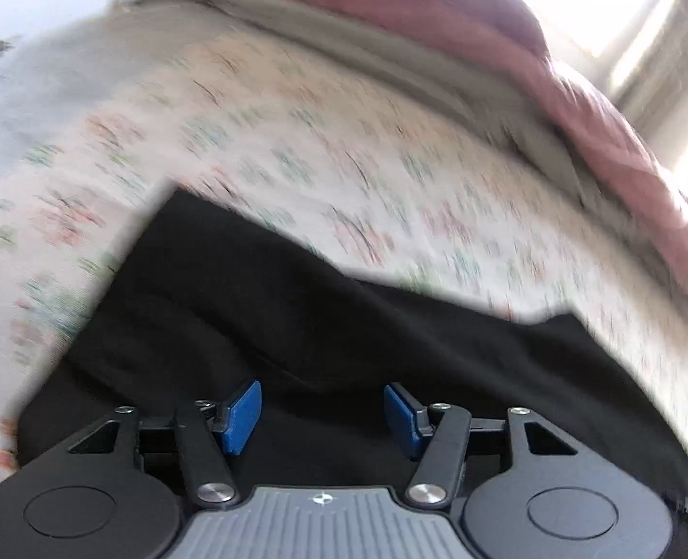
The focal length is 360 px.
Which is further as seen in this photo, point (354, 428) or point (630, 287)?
point (630, 287)

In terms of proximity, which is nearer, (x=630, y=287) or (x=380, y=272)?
(x=380, y=272)

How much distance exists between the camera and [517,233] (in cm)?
37.3

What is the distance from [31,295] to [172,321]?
3.69 inches

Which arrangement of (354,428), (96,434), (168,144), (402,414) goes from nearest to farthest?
(96,434)
(402,414)
(354,428)
(168,144)

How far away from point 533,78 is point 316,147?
406mm

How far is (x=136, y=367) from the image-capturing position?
0.128 meters

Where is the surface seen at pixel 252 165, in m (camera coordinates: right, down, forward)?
(-0.070, -0.090, 0.264)

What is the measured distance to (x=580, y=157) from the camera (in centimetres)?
51.4

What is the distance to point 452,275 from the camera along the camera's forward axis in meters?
0.285

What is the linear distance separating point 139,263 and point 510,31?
62.7 cm

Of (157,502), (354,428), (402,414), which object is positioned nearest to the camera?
(157,502)

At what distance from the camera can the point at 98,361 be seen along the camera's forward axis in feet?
0.402

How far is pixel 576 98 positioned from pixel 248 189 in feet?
1.906

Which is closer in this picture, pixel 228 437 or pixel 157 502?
pixel 157 502

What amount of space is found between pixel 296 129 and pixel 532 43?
0.476m

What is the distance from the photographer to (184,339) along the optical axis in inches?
5.77

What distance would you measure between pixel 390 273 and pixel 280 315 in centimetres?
11.1

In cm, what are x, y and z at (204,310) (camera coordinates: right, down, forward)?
(-6.4, 1.4, 15.7)

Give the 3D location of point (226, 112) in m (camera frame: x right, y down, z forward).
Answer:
(-0.105, -0.155, 0.291)

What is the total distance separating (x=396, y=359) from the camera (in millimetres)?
173

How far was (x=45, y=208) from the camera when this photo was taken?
17.0 cm

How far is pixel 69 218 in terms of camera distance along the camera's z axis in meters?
0.174
